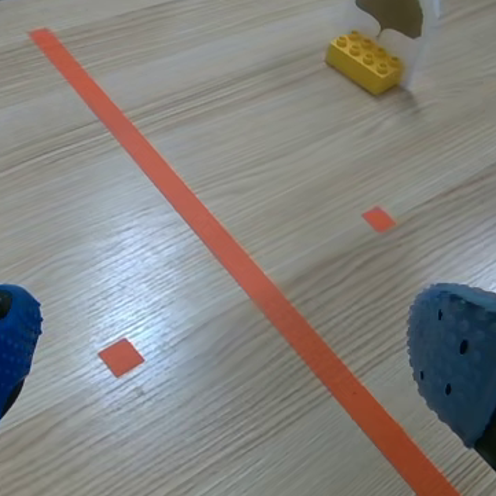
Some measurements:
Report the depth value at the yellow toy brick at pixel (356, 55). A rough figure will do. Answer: 19in or so.
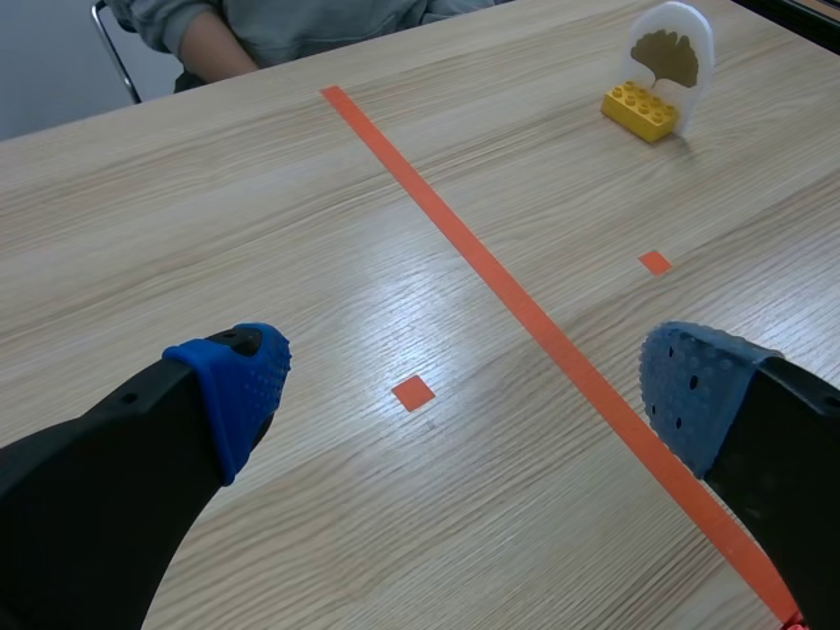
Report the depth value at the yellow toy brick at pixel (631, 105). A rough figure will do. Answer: 19in or so.
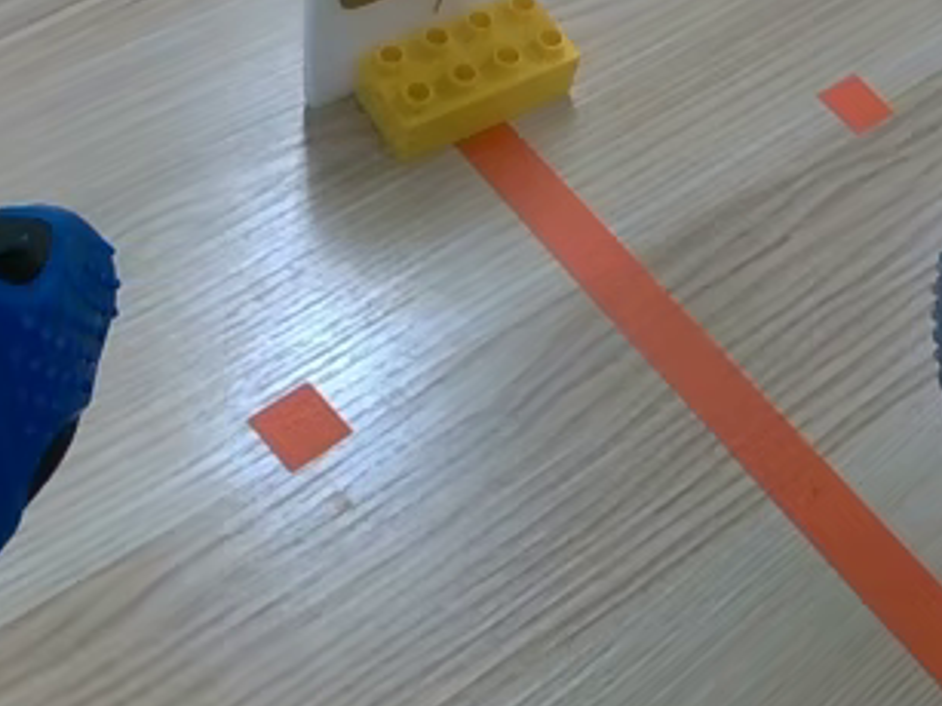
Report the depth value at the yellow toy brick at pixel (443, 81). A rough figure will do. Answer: 15in or so.
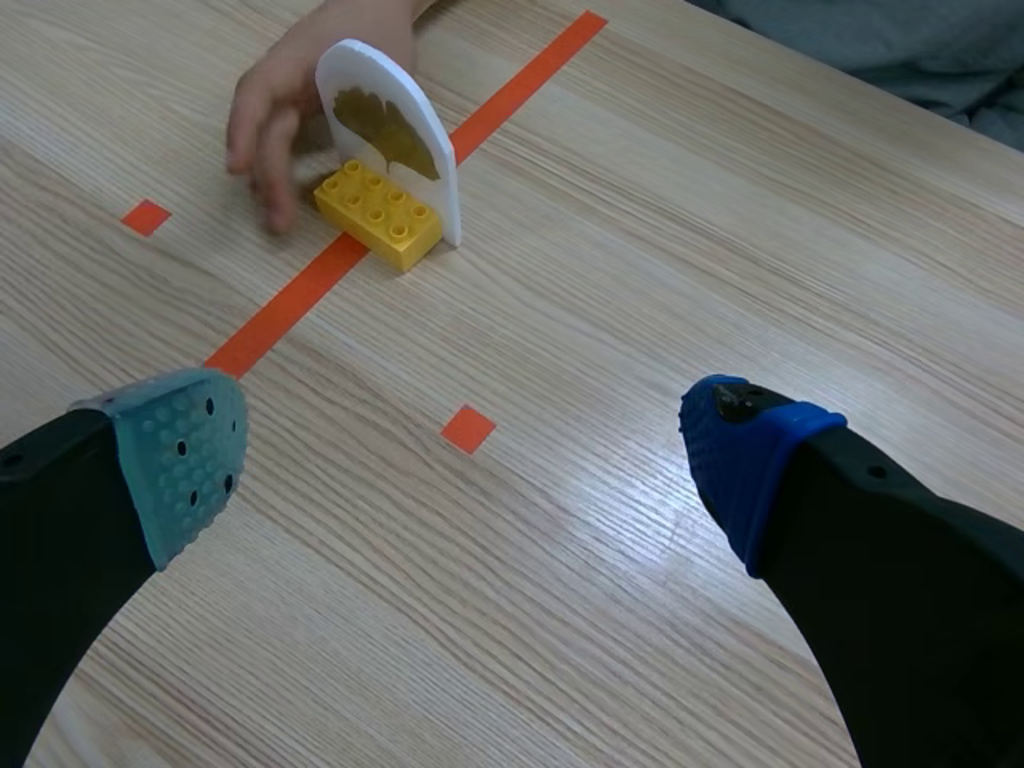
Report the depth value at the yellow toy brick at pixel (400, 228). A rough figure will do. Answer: 13in or so.
